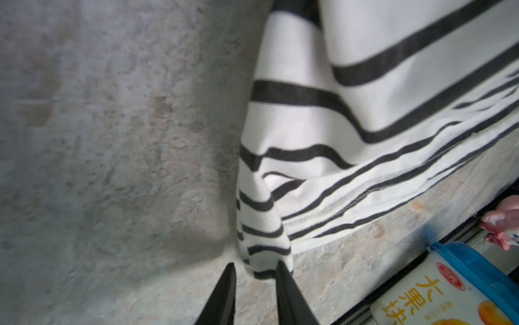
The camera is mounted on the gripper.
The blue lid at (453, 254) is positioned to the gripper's right.
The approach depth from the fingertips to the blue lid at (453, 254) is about 5.9 centimetres.
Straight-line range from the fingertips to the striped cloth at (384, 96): 8.9 centimetres.
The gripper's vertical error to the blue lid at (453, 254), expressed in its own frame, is 6.3 centimetres down.
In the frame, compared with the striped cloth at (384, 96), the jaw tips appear lower.
